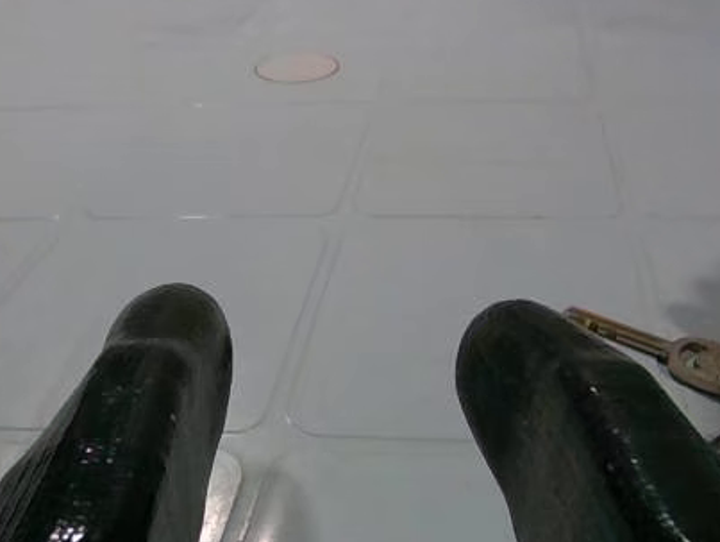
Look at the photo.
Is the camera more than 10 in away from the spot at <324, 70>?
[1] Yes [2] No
[1]
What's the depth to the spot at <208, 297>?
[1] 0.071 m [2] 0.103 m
[2]
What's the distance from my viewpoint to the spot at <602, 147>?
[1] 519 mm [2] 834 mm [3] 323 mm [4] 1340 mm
[3]
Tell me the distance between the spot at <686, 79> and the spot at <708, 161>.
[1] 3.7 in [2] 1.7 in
[1]
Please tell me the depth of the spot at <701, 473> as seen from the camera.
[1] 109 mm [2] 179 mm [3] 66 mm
[3]
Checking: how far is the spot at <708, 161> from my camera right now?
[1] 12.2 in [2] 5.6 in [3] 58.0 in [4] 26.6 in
[1]
